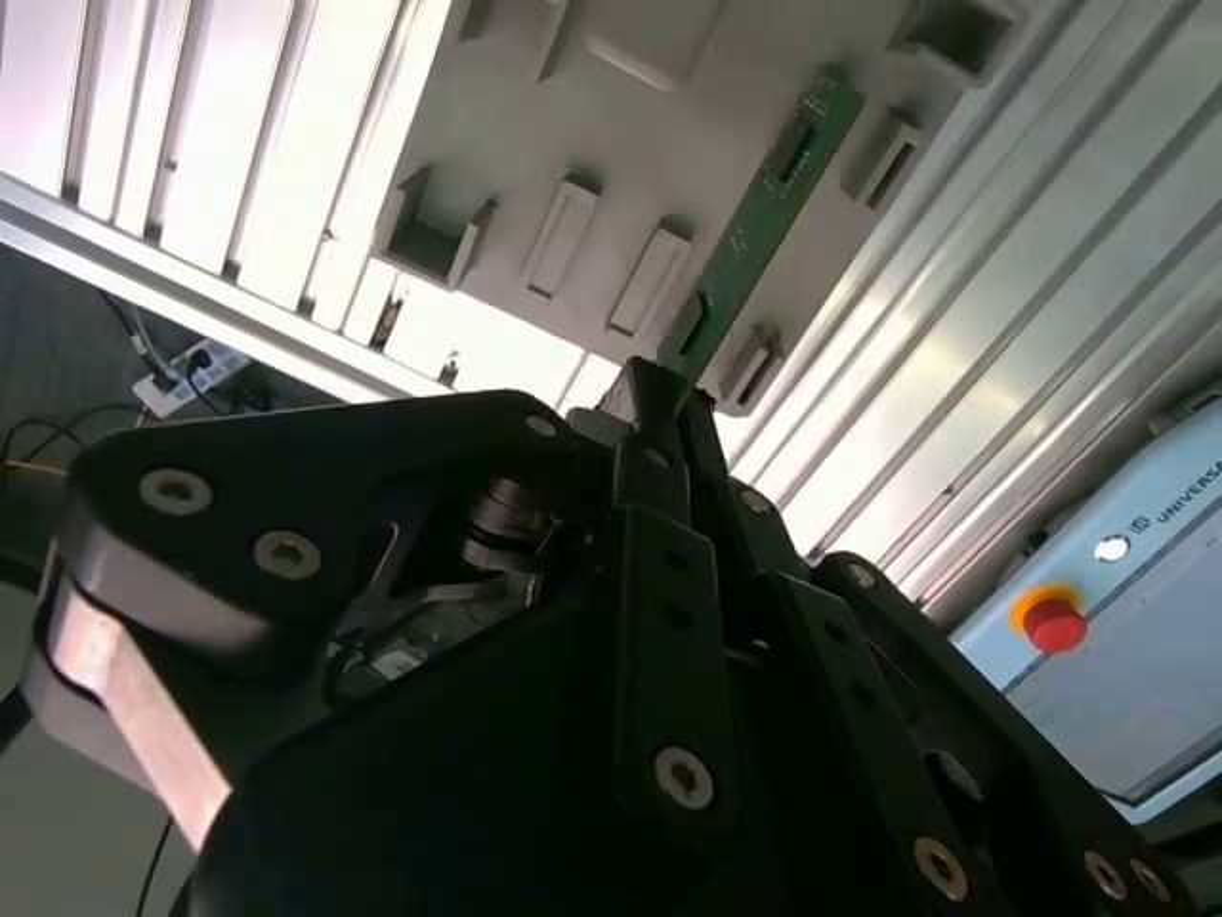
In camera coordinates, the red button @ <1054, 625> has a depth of 0.400m.
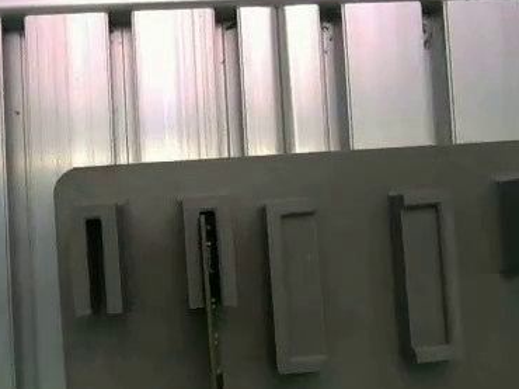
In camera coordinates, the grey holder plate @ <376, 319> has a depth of 0.197m.
